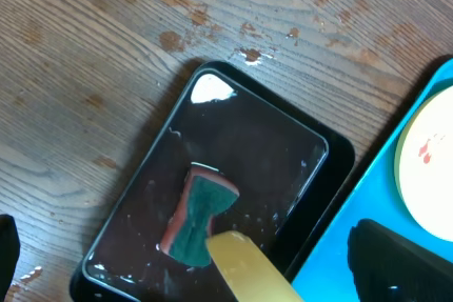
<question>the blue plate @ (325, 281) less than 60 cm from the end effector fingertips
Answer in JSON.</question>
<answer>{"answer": true}</answer>
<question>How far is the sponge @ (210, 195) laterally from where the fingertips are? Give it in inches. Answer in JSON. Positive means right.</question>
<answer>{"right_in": 1.0}</answer>
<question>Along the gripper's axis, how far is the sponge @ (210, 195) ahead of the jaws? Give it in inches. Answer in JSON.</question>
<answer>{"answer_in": 7.8}</answer>
